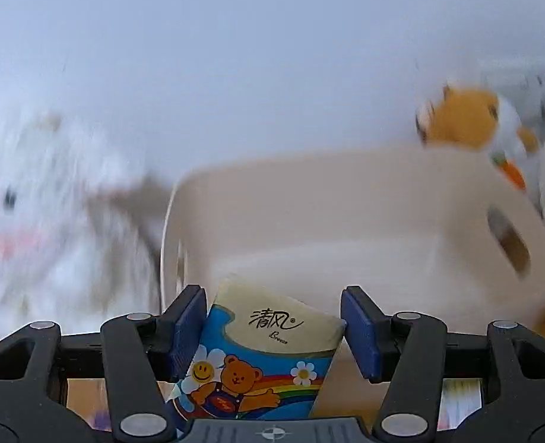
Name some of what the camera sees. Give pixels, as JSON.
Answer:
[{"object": "tissue pack", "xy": [270, 357]}]

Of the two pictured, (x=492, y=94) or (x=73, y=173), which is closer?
(x=73, y=173)

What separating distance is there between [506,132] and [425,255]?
147mm

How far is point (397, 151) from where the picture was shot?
384 millimetres

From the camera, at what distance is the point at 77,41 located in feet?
1.051

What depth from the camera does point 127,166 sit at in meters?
0.310

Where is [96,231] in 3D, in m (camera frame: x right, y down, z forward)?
(-0.130, 0.008, 0.311)

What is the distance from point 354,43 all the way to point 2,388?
1.210ft

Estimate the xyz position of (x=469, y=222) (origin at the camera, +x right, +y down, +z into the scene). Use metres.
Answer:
(0.187, 0.003, 0.393)

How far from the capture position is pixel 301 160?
1.279 feet

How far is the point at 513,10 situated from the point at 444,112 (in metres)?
0.127

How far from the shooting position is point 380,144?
419 millimetres

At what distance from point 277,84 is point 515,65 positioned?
0.242 metres

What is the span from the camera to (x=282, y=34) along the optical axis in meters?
0.346

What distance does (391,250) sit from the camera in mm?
421

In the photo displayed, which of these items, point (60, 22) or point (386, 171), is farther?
point (386, 171)

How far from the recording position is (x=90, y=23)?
313 mm
